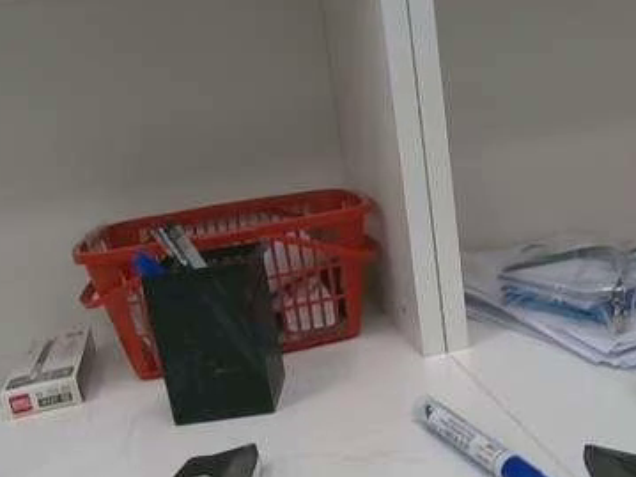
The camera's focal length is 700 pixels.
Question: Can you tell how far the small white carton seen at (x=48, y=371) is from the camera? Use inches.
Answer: 22.9 in

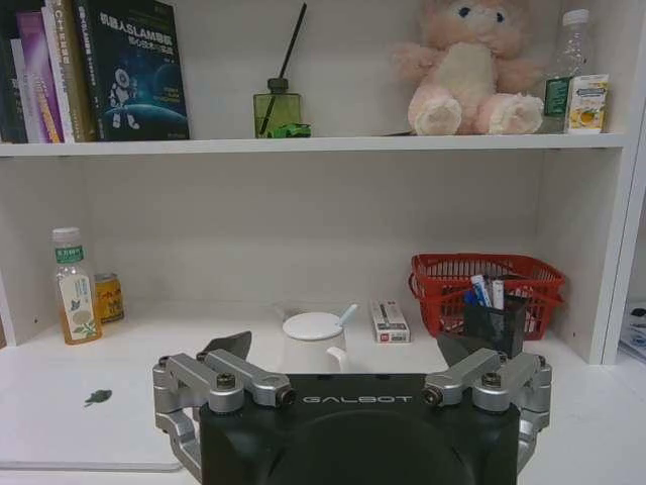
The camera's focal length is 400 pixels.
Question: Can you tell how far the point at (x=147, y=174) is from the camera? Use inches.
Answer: 33.5 in

